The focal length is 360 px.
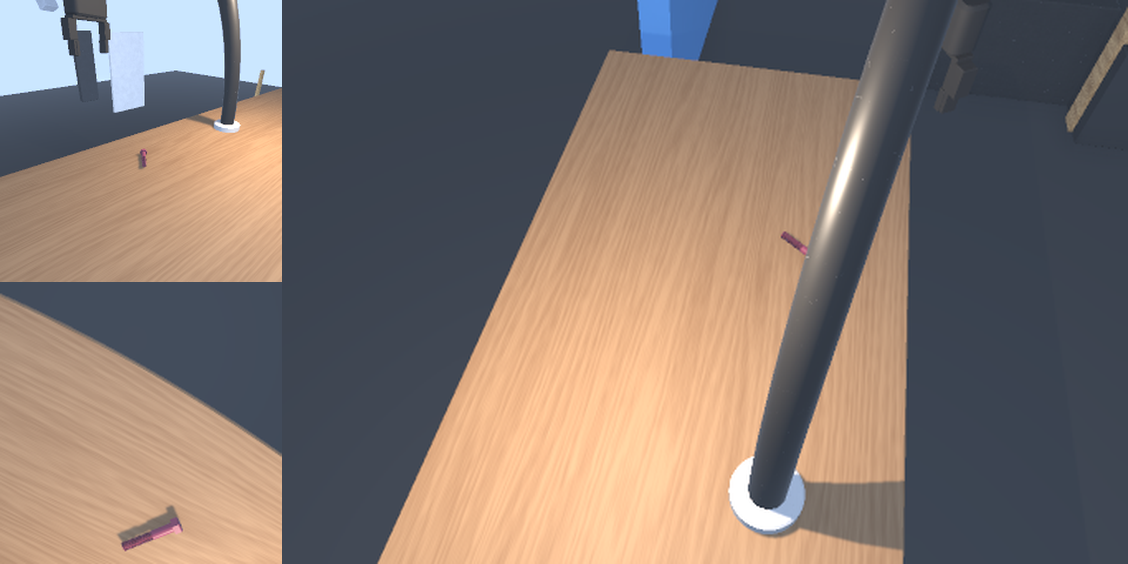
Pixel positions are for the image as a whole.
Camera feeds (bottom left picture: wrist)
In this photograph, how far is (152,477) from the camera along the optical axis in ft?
1.310

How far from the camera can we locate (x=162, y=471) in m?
0.398

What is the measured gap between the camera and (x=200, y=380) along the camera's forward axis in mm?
1061

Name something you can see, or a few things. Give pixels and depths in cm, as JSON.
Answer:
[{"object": "bolt", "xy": [153, 535], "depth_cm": 40.1}]

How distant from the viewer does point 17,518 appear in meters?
0.409

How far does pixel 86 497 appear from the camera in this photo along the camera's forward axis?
0.404 meters
